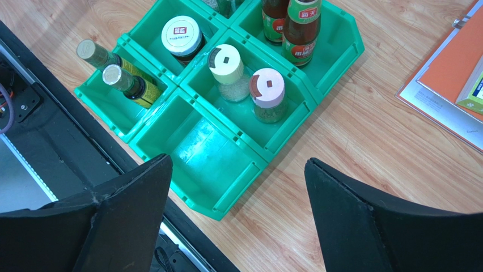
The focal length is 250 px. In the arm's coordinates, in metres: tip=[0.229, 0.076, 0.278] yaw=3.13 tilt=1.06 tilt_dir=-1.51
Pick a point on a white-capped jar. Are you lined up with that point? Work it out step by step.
White-capped jar: pixel (225, 63)
Spot straight below the gripper: (257, 171)
Error right in the picture ≈ -0.039 m
Error up in the picture ≈ 0.147 m
Picture right, in the arm's axes = (cos(yaw), sin(yaw)) = (cos(3.13), sin(3.13)) = (-1.000, 0.012)
Picture up, in the arm's axes = (-sin(yaw), cos(yaw)) = (-0.012, -1.000)
Move = error right · picture right + error up · picture up = -0.039 · (-1.000, 0.012) + 0.147 · (-0.012, -1.000) = (0.037, -0.147) m
Target = tip + move = (0.229, 0.076) + (0.037, -0.147) = (0.266, -0.071) m
Length of the move = √(0.037² + (-0.147)²) = 0.152 m
Lined up (within 0.02 m)? 0.152 ≥ 0.02, so no
